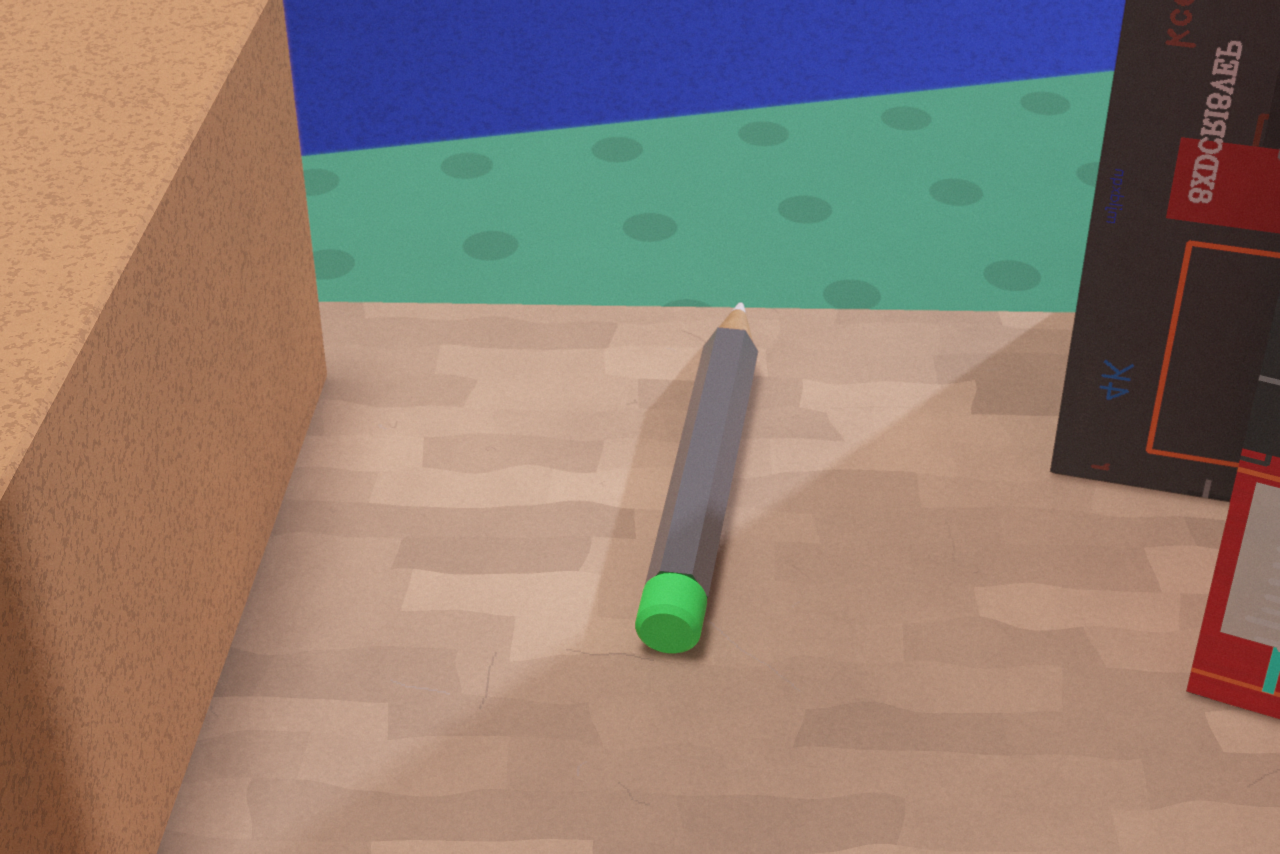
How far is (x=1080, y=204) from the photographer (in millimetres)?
414

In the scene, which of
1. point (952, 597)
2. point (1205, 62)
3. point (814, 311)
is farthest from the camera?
point (814, 311)

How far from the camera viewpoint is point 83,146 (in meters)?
0.269

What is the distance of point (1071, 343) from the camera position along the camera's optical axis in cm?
32.2

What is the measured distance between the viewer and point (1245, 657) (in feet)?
0.945

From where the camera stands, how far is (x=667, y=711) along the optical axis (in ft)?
0.966

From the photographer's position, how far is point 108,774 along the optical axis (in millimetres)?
250

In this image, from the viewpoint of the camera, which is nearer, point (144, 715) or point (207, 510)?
point (144, 715)

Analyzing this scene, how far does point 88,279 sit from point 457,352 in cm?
13.0

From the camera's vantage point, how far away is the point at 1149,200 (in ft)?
0.995

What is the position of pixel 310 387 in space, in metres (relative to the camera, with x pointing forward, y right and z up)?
(0.348, -0.058, 0.007)

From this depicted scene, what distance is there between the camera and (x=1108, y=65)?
1812 mm

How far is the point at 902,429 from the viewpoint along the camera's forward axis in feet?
1.146

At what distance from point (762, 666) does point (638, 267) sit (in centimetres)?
11.7

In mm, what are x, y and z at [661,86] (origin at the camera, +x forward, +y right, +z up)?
(1780, 19, 307)

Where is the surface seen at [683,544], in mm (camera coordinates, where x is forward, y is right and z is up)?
(310, 7, -18)

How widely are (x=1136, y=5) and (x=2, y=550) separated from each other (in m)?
0.175

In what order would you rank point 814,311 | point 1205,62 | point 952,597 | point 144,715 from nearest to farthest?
1. point 144,715
2. point 1205,62
3. point 952,597
4. point 814,311

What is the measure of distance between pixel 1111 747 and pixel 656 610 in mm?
70

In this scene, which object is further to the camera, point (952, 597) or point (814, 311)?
point (814, 311)

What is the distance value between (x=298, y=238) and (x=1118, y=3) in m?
1.708

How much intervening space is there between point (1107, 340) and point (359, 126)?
1.458m

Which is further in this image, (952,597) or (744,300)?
(744,300)
